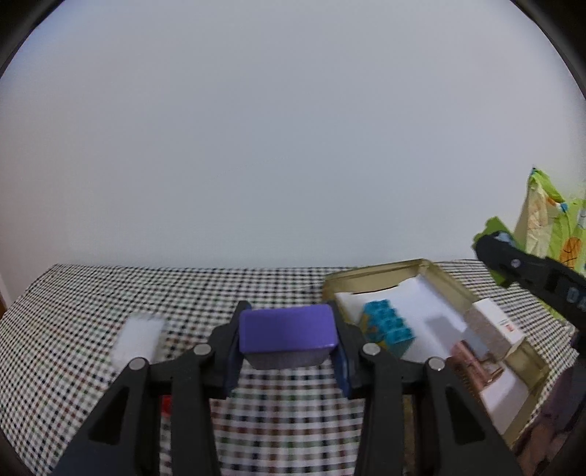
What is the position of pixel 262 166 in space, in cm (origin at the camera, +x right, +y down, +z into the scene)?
(-3.9, -11.8, 31.6)

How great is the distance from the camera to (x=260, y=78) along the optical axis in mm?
254

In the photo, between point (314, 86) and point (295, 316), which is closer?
point (295, 316)

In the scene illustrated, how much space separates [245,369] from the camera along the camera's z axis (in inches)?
7.74

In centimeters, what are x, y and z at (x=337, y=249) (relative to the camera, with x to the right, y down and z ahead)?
(8.3, 0.6, 38.4)

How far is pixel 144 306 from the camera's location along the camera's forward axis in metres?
0.263

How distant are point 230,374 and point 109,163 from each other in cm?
41.3

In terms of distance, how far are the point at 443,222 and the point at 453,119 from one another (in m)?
0.211

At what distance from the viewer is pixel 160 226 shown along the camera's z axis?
0.340m

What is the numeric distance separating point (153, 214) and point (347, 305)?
33.8 centimetres

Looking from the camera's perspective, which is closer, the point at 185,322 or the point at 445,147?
the point at 185,322

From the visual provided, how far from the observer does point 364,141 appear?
0.306 meters

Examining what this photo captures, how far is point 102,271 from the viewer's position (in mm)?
323

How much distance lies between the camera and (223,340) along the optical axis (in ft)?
0.257

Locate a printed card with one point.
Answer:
(494, 322)

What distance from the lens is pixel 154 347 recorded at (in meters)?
0.180

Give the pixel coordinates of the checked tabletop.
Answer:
(92, 293)

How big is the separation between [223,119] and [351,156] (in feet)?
0.653

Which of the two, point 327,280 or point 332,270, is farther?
point 332,270
